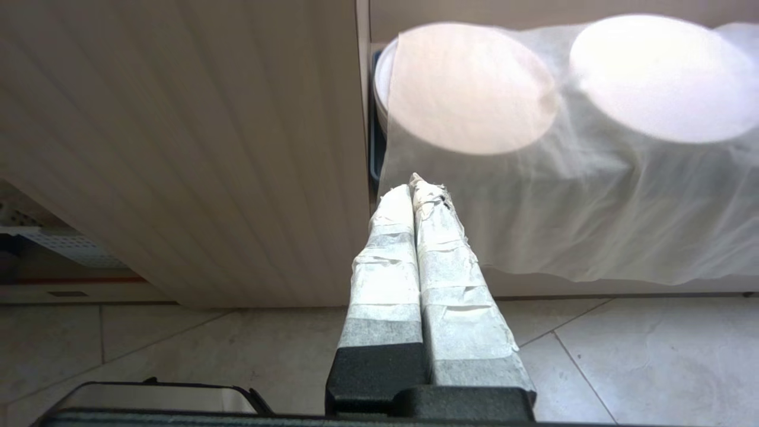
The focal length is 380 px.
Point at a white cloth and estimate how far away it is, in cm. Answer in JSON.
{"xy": [593, 196], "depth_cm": 48.1}
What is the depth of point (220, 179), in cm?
42.2
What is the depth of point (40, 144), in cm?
37.1
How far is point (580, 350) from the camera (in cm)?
78.1
